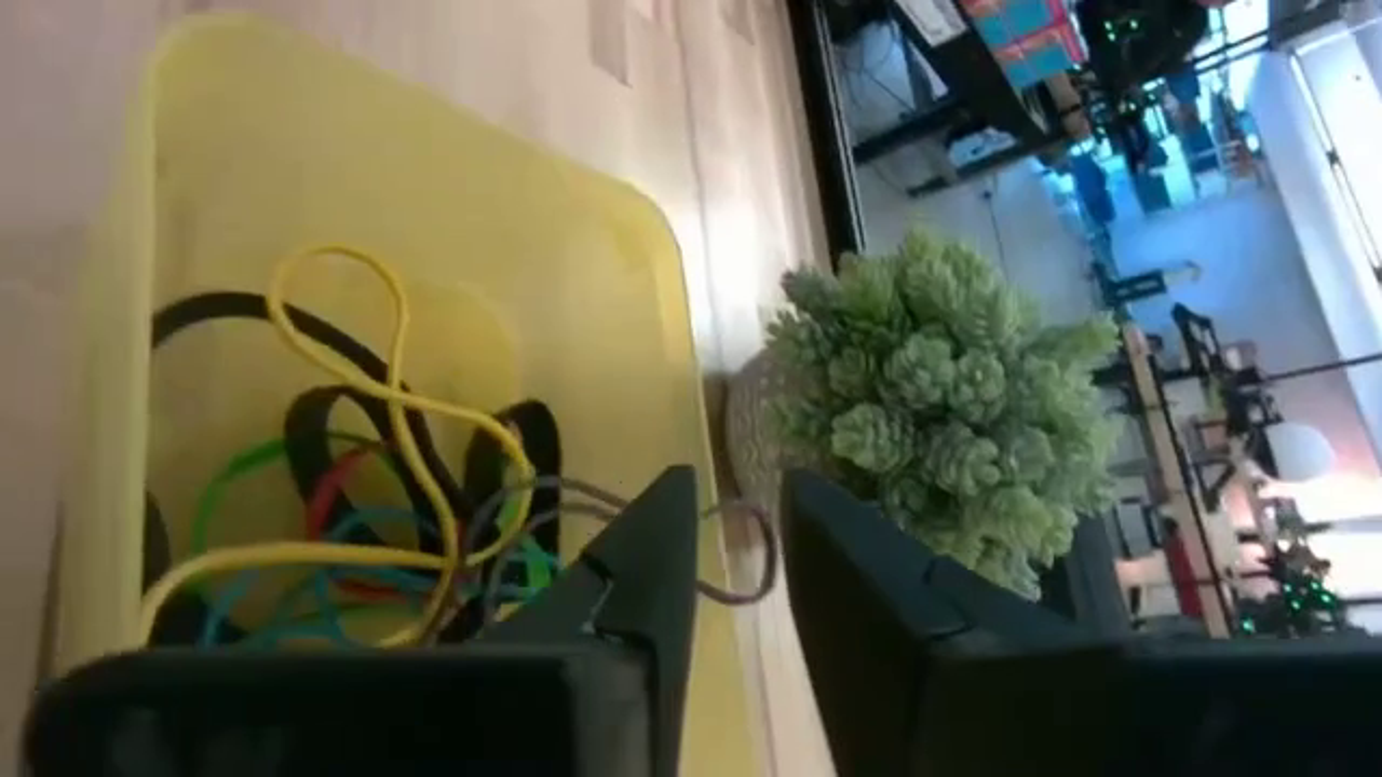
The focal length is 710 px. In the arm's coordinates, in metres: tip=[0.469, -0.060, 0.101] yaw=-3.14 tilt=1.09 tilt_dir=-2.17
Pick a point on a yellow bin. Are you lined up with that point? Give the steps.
Yellow bin: at (294, 152)
Spot straight below the gripper: (490, 566)
Offset right in the image ≈ -0.061 m
Offset up in the image ≈ 0.073 m
Image right, in the arm's axes = (cos(yaw), sin(yaw)) = (cos(-3.14), sin(-3.14)) = (-1.000, -0.002)
Image up, in the arm's axes = (-sin(yaw), cos(yaw)) = (0.002, -1.000)
Move = offset right × image right + offset up × image up = -0.061 × (-1.000, -0.002) + 0.073 × (0.002, -1.000) = (0.061, -0.073) m
Target = tip + move = (0.469, -0.060) + (0.061, -0.073) = (0.530, -0.133) m
Length of the move = √(0.061² + (-0.073)²) = 0.095 m
Lined up (within 0.02 m)? 0.095 ≥ 0.02, so no
